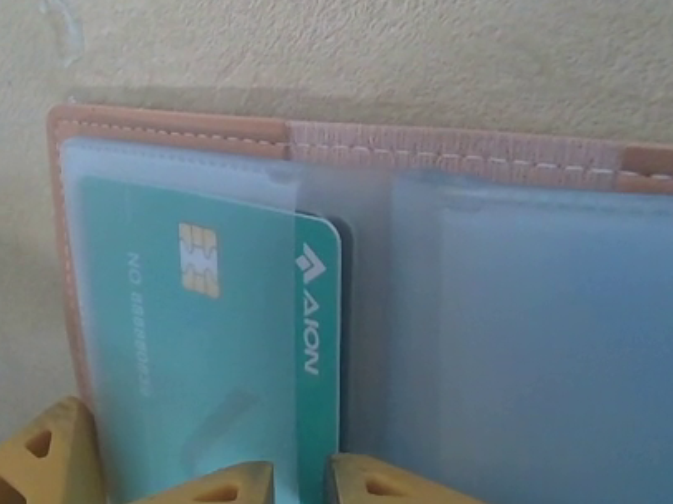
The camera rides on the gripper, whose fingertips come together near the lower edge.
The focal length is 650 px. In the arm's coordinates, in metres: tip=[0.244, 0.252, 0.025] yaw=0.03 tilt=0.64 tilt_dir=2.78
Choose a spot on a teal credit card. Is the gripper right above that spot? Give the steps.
Teal credit card: at (222, 339)
Where the gripper would land: (320, 473)
Error right in the picture ≈ -0.017 m
Error up in the picture ≈ 0.018 m
Picture right, in the arm's axes = (cos(yaw), sin(yaw)) = (cos(0.03), sin(0.03)) = (1.000, 0.030)
Picture up, in the arm's axes = (-sin(yaw), cos(yaw)) = (-0.030, 1.000)
Move = error right × picture right + error up × picture up = -0.017 × (1.000, 0.030) + 0.018 × (-0.030, 1.000) = (-0.018, 0.017) m
Target = tip + move = (0.244, 0.252) + (-0.018, 0.017) = (0.226, 0.269) m
Length of the move = √((-0.018)² + 0.017²) = 0.025 m
Lined up (within 0.02 m)? 0.025 ≥ 0.02, so no
